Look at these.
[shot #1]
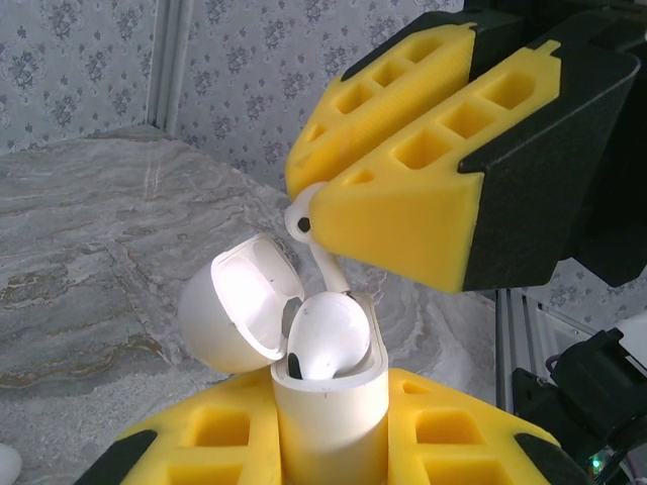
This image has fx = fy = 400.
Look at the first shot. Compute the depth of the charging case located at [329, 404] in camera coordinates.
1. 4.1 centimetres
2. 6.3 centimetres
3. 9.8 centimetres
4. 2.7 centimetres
2.
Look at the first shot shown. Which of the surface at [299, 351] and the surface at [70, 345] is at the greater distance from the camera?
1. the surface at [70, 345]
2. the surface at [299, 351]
1.
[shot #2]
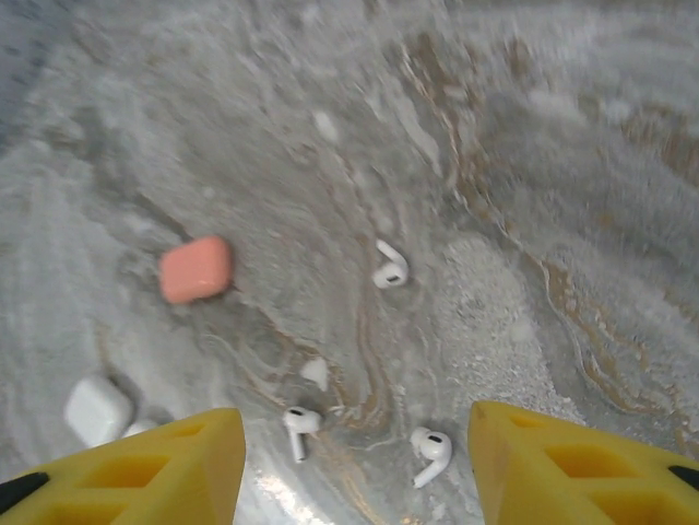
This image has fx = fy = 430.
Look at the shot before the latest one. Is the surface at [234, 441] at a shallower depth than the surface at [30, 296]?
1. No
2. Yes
2.
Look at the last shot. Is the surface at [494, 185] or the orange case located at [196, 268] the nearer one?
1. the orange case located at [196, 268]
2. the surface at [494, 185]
2.
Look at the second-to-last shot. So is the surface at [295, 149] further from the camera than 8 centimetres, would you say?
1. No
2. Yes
2.
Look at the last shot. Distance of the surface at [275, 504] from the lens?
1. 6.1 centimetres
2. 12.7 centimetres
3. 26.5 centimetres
3.
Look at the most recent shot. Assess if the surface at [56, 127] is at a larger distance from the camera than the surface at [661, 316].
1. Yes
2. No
1.
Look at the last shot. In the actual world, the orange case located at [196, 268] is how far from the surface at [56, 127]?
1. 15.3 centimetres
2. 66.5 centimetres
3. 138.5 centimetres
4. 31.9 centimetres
4.
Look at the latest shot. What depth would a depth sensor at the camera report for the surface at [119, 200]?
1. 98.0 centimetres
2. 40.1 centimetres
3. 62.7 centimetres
2.
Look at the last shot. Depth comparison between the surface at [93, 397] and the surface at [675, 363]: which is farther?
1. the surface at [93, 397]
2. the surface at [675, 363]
1.
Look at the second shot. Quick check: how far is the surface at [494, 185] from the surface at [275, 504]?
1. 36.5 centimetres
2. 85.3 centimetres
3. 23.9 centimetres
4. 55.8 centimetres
3.
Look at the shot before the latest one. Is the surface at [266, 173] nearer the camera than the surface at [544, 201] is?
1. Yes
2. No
2.
